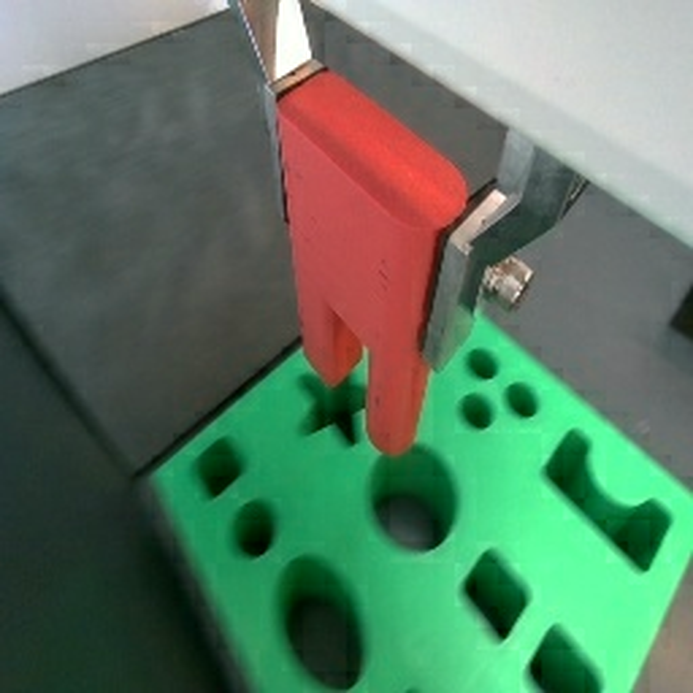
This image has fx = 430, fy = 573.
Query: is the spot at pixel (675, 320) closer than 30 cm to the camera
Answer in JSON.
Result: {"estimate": false}
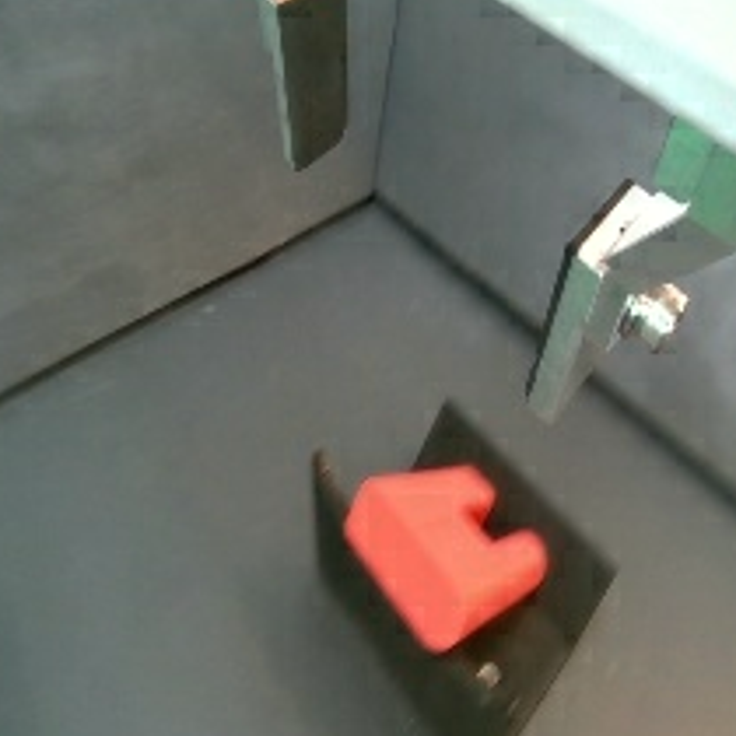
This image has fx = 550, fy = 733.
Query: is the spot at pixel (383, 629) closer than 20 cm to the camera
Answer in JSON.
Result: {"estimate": false}
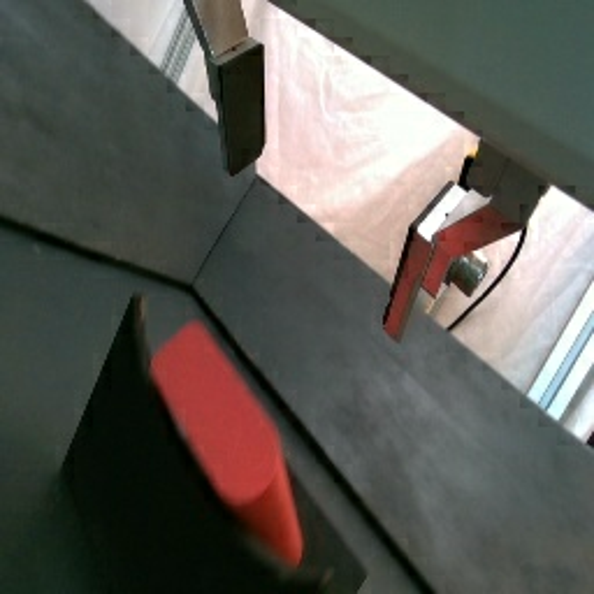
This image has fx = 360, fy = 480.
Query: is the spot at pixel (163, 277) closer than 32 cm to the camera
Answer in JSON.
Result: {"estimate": false}
